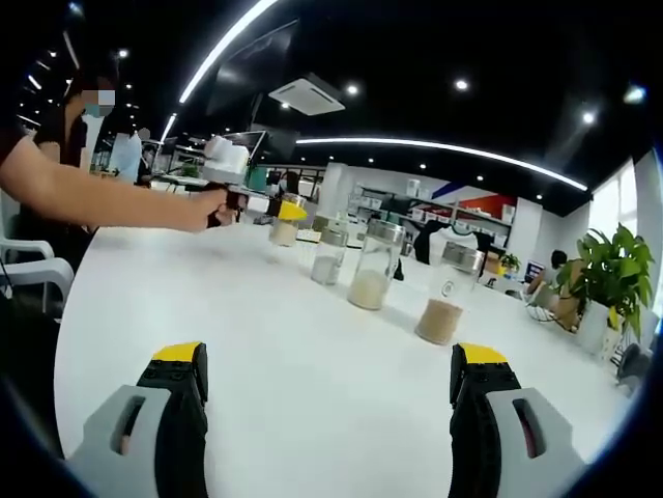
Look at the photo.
Between point x=332, y=328 and point x=490, y=169, which is further from where the shot was taken?
Point x=490, y=169 lies farther out.

Which has the lower depth value, the bottle seen at x=284, y=226 or the table seen at x=311, y=374?
Looks like the table.

Compute the depth of point x=307, y=76 in camera coordinates.
I'd say 7.4 feet.

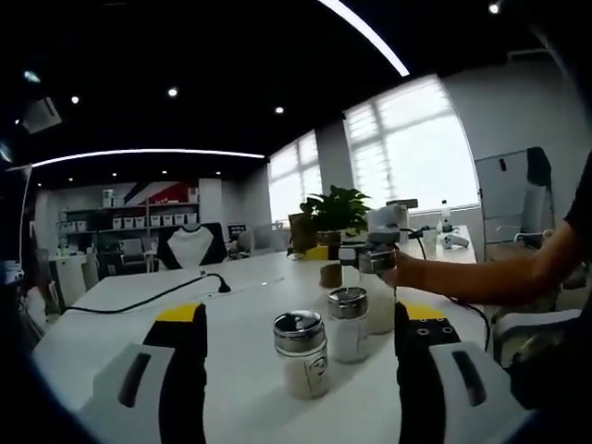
Between point x=379, y=372 and point x=228, y=279, which is further from where the shot was taken?
Point x=228, y=279 lies farther out.

Which has the lower depth value, point x=468, y=223 or the jars seen at x=302, y=353?
Looks like the jars seen at x=302, y=353.

Compute the depth of point x=227, y=205 in camera coordinates.
I'd say 16.8 feet.

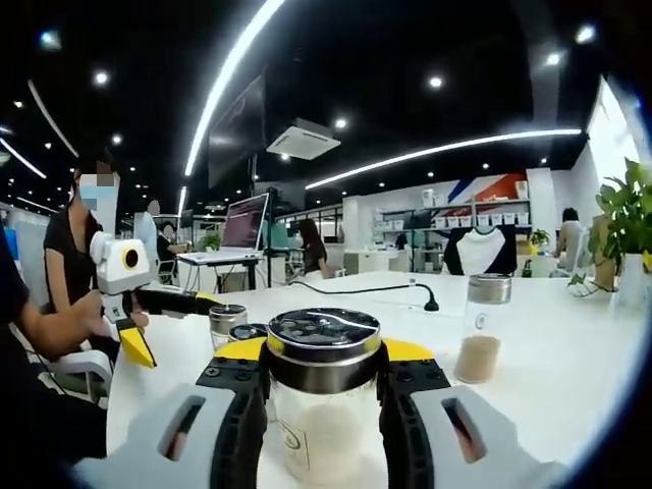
Between point x=450, y=332 and the seasoning bottle seen at x=323, y=408, which is further from where the shot was taken?
Point x=450, y=332 lies farther out.

Which has the lower depth value, point x=312, y=192 or point x=406, y=111?
Looks like point x=406, y=111.

Compute the depth of point x=355, y=118 in camera coordinates.
I'd say 9.9 feet.

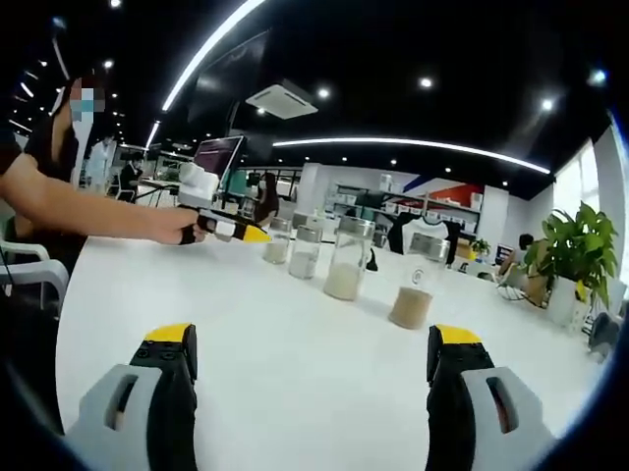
Between point x=234, y=220 and the brown-powder bottle seen at x=413, y=280, which is further from where the shot was taken?
Point x=234, y=220 lies farther out.

Which has the lower depth value, point x=317, y=191 or point x=217, y=174?
Looks like point x=217, y=174.

Compute the depth of point x=323, y=162 in camera coordinates.
I'd say 20.6 feet.

